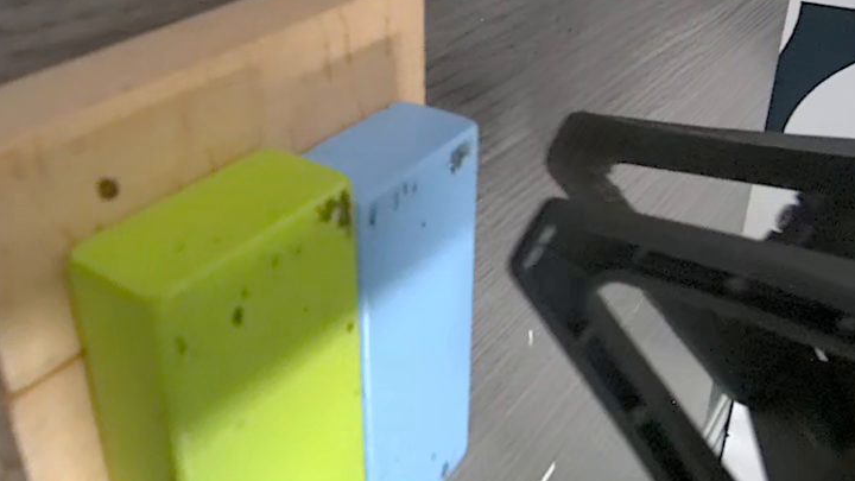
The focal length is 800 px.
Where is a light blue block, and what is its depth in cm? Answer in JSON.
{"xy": [406, 160], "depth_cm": 10.4}
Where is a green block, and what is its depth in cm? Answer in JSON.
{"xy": [216, 285], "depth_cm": 8.0}
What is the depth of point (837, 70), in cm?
49.0
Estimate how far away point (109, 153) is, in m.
0.083
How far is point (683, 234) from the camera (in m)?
0.117
